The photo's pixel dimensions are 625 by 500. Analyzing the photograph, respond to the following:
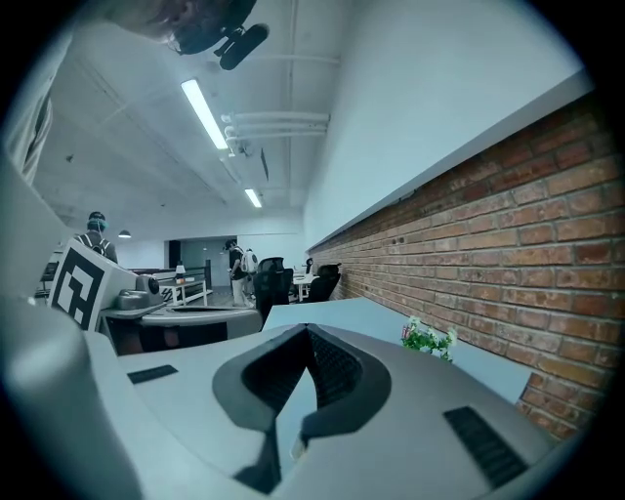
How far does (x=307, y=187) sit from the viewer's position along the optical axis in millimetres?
3773

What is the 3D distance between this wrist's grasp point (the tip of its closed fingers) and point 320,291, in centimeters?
162.7

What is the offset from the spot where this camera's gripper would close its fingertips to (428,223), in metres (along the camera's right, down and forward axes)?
(0.564, -0.187, 0.478)

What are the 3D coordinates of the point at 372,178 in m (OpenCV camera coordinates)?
(0.372, -0.439, 0.793)

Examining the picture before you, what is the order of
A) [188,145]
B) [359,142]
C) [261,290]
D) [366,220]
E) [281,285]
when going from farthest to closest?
[188,145]
[281,285]
[261,290]
[366,220]
[359,142]

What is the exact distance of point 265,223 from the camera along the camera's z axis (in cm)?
474.9

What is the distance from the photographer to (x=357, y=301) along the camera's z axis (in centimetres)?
115.7

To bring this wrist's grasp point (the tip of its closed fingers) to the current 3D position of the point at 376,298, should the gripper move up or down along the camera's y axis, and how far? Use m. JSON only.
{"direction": "down", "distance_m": 0.313}

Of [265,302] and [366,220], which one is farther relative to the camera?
[265,302]

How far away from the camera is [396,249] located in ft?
2.722

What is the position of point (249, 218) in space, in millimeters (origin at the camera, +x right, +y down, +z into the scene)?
(-2031, -1105, 4649)

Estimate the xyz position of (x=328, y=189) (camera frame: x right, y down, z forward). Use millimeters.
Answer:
(227, -772, 1763)

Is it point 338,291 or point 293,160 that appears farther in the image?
point 293,160

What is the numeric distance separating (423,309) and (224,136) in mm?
2739

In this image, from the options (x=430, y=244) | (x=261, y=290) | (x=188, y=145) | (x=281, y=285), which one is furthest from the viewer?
(x=188, y=145)

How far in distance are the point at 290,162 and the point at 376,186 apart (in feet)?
8.412

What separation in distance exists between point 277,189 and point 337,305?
3.734 meters

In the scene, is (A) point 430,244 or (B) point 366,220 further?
(B) point 366,220

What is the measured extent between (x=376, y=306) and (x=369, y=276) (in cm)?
27.0

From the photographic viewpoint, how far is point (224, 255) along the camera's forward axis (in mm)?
4643

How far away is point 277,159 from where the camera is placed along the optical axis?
267.6 cm

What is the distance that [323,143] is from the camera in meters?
1.794

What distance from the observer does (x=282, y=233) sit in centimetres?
484.8

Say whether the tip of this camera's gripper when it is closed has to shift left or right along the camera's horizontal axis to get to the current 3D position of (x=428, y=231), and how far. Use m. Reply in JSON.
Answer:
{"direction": "right", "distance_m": 0.567}

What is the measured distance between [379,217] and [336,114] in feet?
4.040

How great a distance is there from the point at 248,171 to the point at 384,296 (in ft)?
9.632

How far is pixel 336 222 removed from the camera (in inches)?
61.10
